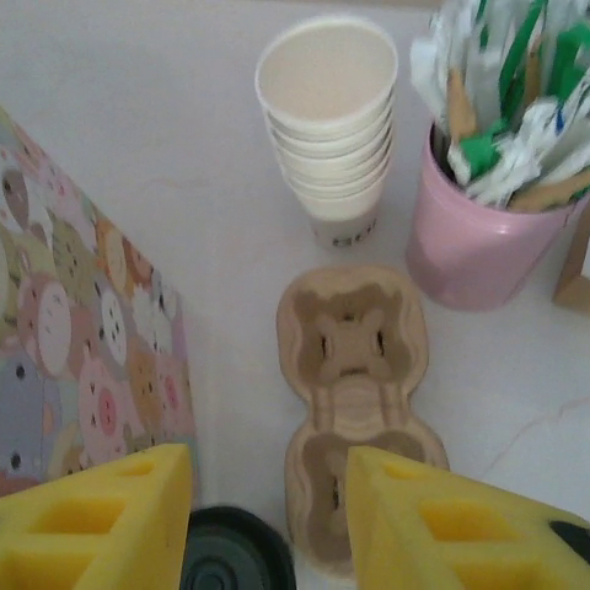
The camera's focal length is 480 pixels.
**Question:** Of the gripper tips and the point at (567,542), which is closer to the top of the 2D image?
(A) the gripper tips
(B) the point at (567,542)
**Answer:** A

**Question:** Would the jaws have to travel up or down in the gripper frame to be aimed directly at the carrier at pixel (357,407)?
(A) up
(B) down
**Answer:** B

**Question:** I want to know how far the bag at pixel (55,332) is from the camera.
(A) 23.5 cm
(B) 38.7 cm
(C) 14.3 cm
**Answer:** A

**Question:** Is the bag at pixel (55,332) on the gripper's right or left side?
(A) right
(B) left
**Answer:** B

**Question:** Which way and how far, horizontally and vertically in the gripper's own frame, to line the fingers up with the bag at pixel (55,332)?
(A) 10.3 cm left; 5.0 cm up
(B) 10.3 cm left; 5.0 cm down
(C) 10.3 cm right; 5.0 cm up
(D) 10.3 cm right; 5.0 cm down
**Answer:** B

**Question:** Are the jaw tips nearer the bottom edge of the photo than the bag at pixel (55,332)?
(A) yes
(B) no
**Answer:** A

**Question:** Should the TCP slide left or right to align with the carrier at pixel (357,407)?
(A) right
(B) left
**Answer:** A

